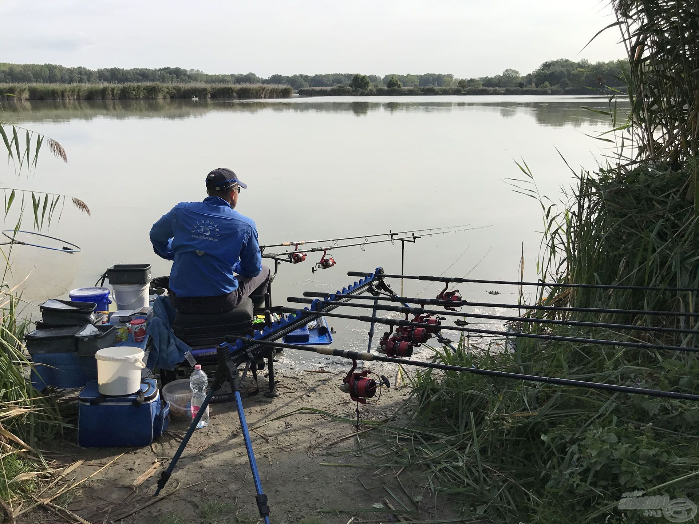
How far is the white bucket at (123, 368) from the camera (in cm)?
270.1
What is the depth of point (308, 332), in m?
3.982
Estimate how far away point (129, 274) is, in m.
3.723
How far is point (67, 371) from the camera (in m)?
2.871
